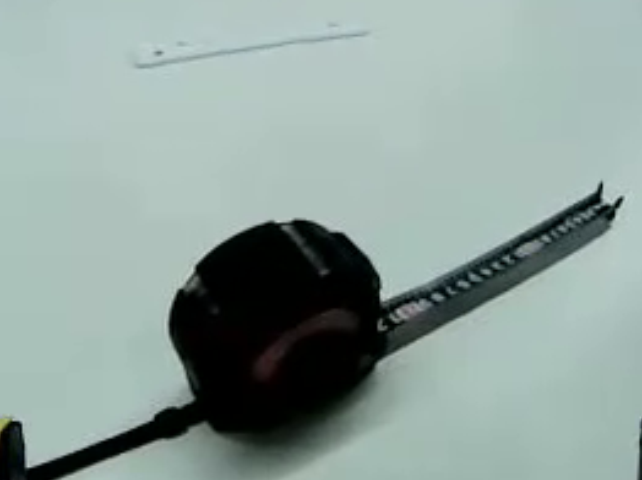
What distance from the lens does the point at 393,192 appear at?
0.364 metres

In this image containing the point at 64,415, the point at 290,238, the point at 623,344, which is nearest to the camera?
the point at 290,238

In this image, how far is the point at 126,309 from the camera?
0.869 feet

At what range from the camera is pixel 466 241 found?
32.9 centimetres

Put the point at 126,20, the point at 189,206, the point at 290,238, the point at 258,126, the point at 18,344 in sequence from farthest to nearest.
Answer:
the point at 126,20 > the point at 258,126 > the point at 189,206 > the point at 18,344 > the point at 290,238

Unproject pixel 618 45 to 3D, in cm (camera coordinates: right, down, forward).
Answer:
(50.9, -32.2, 73.7)

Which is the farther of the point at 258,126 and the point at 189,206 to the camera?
the point at 258,126

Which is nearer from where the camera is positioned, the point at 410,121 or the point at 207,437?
the point at 207,437

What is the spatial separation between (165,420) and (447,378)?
5.35 inches

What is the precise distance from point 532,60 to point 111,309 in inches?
23.03

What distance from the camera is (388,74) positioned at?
51.8cm

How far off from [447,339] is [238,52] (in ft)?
1.316

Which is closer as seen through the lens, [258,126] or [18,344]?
[18,344]

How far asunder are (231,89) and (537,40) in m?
0.482

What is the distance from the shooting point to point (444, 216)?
0.346m

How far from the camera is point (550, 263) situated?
313 millimetres

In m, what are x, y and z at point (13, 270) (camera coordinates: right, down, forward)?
(-0.184, 0.024, 0.273)

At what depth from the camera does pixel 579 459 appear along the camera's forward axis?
0.213 metres

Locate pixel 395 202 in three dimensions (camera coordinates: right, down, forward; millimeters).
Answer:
(51, -26, 354)

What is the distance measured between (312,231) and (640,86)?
2.044 ft

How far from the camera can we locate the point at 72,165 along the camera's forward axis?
355 millimetres

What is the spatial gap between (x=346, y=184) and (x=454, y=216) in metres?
0.079

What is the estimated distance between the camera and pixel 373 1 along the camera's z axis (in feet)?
2.414
